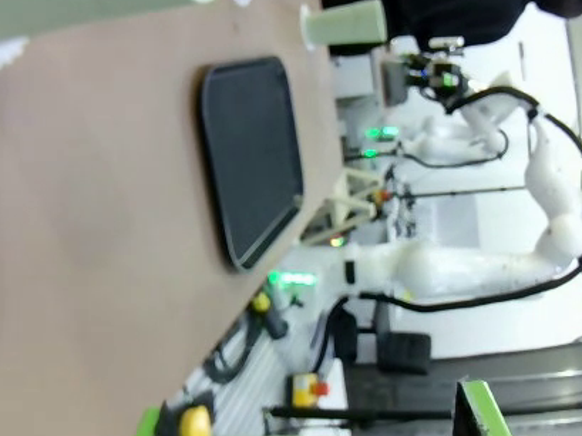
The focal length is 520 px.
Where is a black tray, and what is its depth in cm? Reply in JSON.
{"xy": [252, 156], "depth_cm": 69.9}
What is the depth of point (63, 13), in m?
0.248
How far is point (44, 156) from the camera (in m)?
0.362
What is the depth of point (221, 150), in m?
0.607
